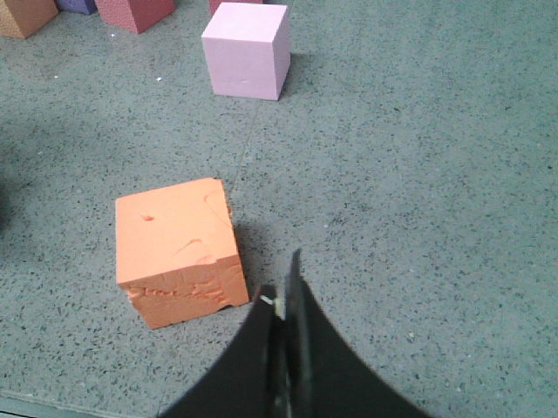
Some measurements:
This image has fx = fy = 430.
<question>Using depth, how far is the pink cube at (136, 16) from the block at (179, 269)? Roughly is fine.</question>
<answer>14 in.</answer>
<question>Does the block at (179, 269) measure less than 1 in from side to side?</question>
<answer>Nope.</answer>
